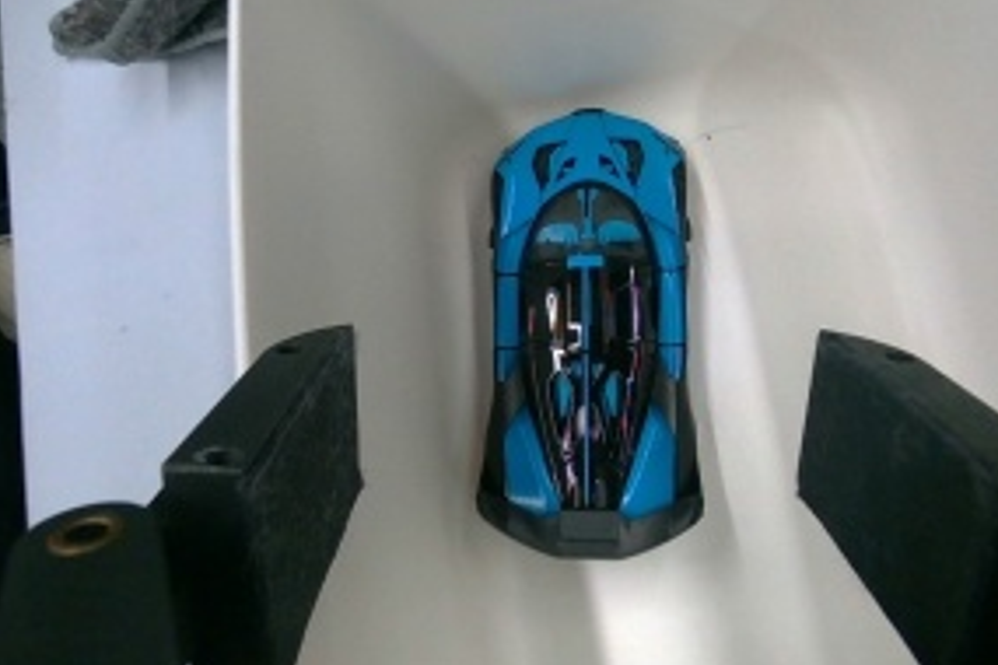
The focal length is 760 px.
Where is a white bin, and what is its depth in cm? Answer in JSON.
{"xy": [943, 78], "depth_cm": 24.3}
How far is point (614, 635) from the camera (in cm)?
25.4
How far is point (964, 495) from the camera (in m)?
0.070
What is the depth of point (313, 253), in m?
0.173
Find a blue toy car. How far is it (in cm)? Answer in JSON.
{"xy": [593, 491], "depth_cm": 23.0}
